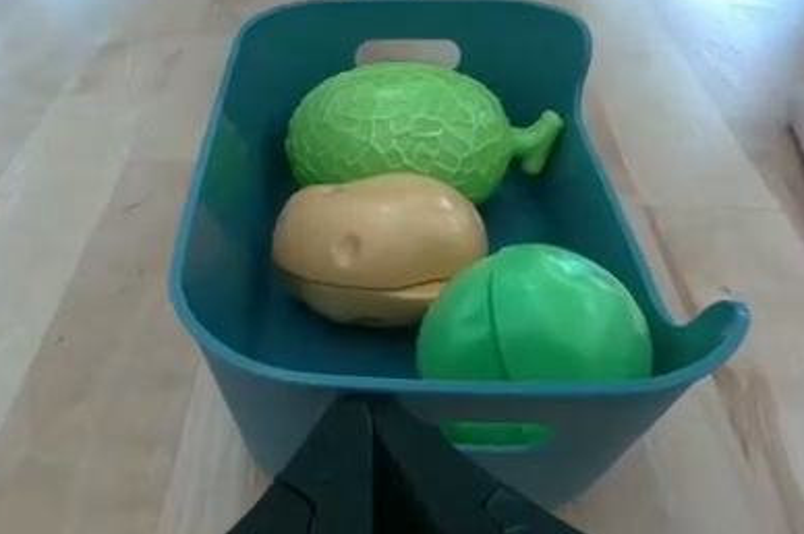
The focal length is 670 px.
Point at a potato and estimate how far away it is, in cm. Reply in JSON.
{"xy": [382, 234], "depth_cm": 16.9}
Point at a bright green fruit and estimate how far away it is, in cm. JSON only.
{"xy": [400, 116], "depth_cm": 19.4}
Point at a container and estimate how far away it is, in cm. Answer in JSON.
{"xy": [309, 38], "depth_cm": 21.2}
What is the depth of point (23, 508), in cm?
15.9
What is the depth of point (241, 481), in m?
0.162
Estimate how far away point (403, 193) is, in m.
0.176
